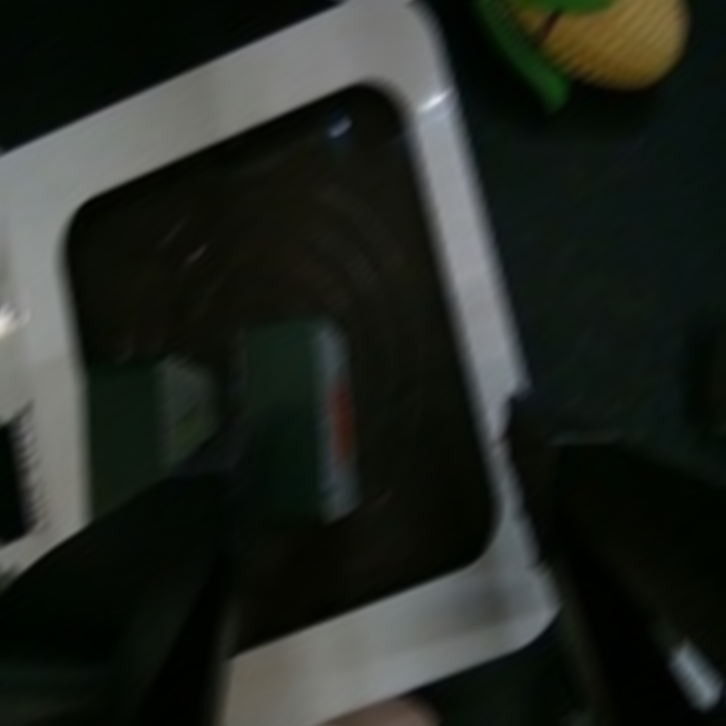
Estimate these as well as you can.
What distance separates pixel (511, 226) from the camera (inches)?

8.7

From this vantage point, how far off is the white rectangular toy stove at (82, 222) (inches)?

7.9

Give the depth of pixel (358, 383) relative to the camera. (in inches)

7.5

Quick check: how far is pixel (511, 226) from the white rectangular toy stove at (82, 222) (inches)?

5.7

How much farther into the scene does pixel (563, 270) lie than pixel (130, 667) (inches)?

5.7

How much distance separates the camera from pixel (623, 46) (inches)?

7.9

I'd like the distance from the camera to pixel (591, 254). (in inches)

8.6

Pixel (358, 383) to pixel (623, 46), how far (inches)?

4.6

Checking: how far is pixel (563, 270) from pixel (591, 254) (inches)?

0.4

